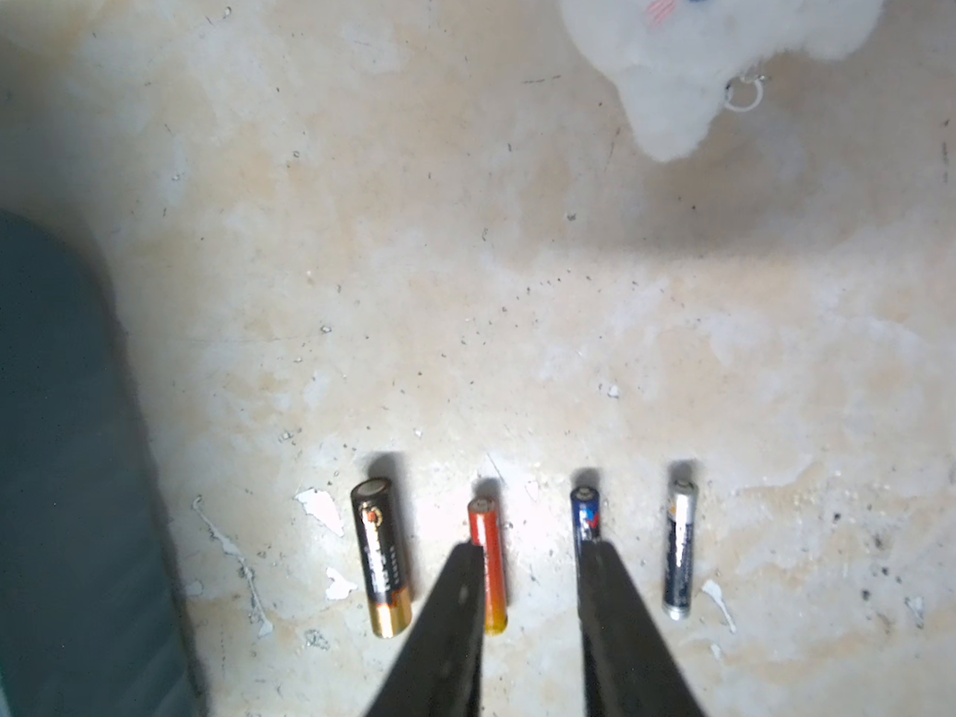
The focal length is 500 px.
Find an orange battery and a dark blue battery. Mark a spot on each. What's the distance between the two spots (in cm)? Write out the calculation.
Orange battery: at (488, 522), depth ≈ 16.8 cm
Dark blue battery: at (586, 518), depth ≈ 16.5 cm
Difference in the image plane ≈ 3.2 cm
Depth difference = 16.8 - 16.5 = 0.3 cm
Total distance = √(difference in the image plane² + depth difference²) = √(3.2² + 0.3²) = 3.2 cm
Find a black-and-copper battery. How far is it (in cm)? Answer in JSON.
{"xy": [381, 557], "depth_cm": 16.9}
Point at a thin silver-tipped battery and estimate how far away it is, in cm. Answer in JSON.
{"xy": [679, 546], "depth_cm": 16.3}
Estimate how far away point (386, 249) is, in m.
0.17
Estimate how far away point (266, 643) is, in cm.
19.2
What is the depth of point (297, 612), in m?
0.19
